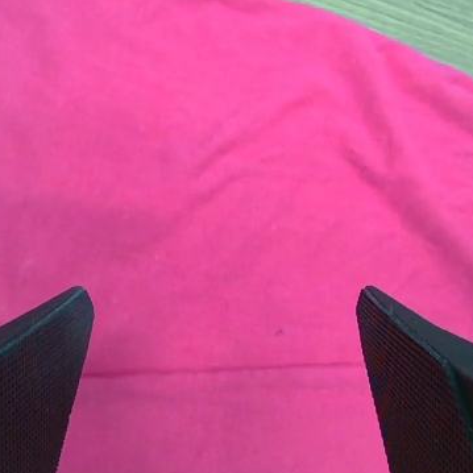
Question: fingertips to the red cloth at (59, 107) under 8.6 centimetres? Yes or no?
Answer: no

